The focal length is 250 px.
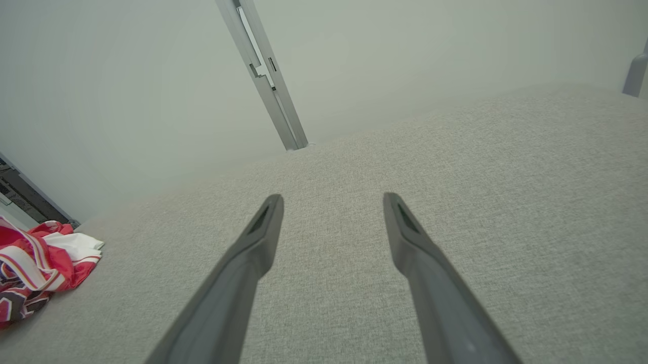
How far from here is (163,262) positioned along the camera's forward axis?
12.05 inches

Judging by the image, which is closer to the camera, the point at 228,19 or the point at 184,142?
the point at 228,19

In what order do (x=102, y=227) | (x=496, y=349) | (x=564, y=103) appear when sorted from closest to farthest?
(x=496, y=349), (x=564, y=103), (x=102, y=227)

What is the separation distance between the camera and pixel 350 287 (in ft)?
0.672

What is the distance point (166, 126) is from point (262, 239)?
0.839 metres

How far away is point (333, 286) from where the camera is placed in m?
0.210

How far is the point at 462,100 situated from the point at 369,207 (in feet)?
1.893

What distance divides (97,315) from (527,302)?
0.411 meters

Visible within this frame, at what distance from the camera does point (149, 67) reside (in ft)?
2.177

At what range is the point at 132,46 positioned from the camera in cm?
63.0

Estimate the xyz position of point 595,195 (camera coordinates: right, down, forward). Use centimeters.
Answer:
(23.0, 1.2, 20.1)

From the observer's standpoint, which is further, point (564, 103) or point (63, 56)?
point (63, 56)

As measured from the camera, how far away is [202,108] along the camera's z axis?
0.724m

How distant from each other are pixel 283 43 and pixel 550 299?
672 millimetres

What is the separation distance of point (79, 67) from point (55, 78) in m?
0.093

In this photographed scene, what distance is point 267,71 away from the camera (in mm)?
662

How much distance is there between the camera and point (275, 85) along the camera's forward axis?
0.681m

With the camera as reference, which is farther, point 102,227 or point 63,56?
point 63,56

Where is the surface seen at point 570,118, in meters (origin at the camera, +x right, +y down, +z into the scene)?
(0.299, -0.076, 0.291)

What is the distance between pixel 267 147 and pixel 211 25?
0.348 meters

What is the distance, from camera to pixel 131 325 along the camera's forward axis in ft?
0.801

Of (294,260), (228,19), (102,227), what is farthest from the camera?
(228,19)

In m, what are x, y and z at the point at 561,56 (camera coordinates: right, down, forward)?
(0.594, -0.312, 0.596)
